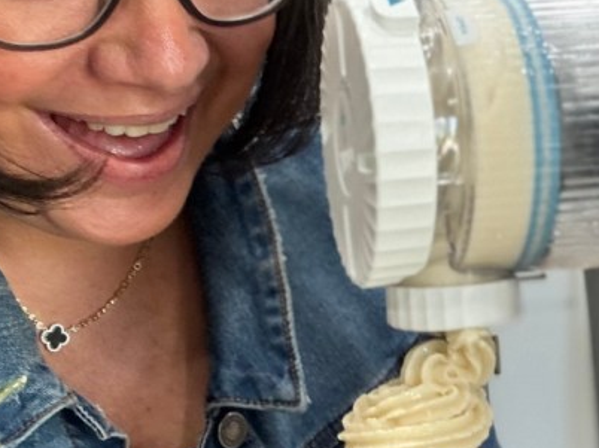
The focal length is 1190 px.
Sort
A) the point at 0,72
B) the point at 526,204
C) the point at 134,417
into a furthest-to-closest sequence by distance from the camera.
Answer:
the point at 134,417 > the point at 0,72 > the point at 526,204

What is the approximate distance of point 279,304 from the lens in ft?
2.98

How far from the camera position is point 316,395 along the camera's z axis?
35.2 inches

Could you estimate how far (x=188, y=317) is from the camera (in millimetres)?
965

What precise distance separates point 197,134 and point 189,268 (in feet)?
0.59

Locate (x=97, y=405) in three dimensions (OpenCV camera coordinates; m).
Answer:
(-0.14, 0.13, 0.87)

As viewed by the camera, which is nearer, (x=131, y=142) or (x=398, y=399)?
(x=398, y=399)

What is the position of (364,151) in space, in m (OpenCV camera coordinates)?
(0.02, -0.03, 0.46)

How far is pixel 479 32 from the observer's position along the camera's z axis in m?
0.46

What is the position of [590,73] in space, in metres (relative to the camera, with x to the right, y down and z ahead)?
(0.11, -0.06, 0.46)

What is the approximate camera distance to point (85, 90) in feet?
2.47

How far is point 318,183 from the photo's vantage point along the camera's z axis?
3.24ft

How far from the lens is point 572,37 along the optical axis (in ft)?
1.51

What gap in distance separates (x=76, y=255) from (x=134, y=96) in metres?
0.19

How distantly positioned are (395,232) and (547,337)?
1956 mm

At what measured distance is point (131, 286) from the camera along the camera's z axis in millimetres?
956

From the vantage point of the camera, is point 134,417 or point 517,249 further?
point 134,417

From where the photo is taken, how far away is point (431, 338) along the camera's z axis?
0.55m

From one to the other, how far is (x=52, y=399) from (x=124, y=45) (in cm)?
24

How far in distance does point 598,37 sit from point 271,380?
18.5 inches

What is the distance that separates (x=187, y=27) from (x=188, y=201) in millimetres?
257

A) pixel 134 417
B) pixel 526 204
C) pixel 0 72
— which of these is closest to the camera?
pixel 526 204

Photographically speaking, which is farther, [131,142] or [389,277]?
[131,142]
